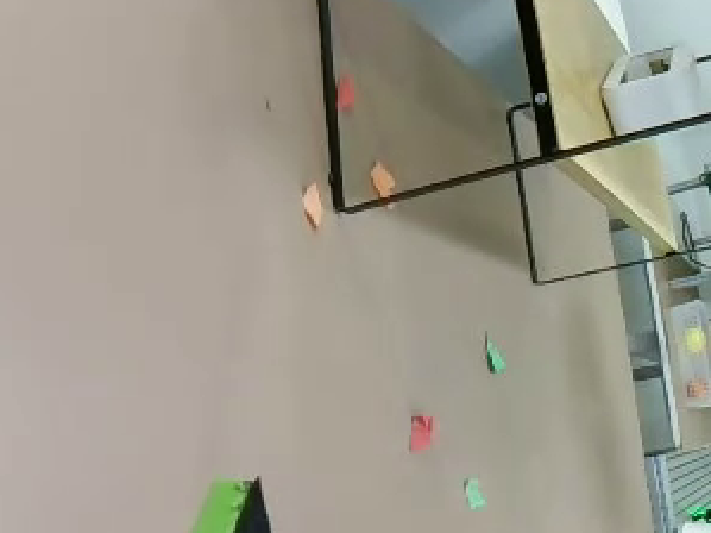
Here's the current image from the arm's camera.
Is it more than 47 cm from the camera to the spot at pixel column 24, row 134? no
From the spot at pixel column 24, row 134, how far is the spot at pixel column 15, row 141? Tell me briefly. ~0.7 cm
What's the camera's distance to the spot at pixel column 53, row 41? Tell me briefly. Depth: 38.3 cm.
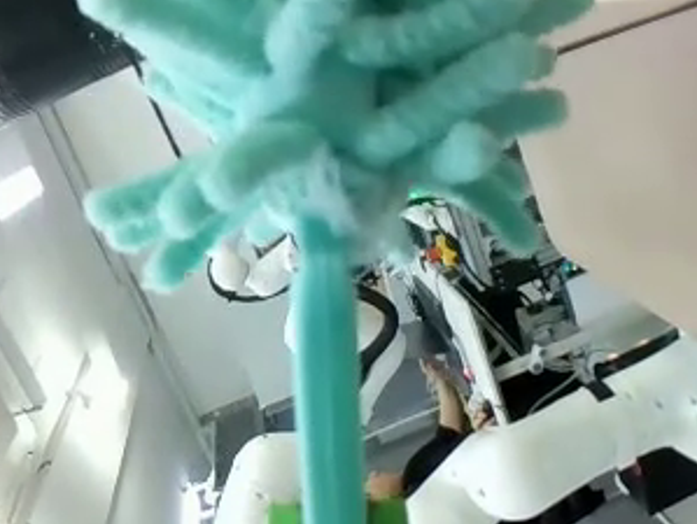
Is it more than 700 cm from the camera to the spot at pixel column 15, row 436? no
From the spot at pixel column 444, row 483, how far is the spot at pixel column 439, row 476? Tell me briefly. ~1.5 cm
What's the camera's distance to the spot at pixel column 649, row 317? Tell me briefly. Depth: 264.7 cm.
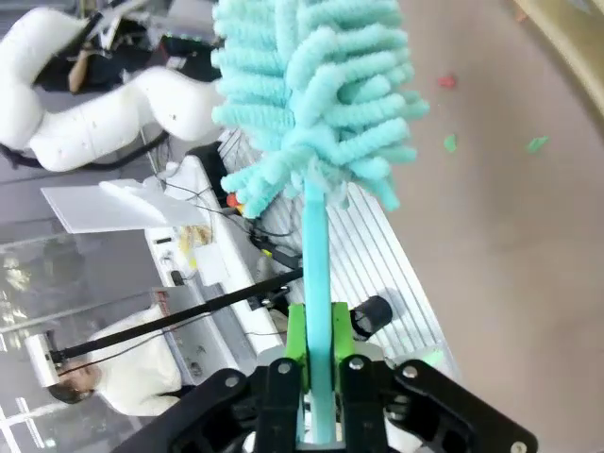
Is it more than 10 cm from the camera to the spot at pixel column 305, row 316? yes
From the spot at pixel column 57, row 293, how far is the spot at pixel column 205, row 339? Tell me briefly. ~195.9 cm
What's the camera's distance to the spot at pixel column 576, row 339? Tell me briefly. Depth: 38.6 cm.
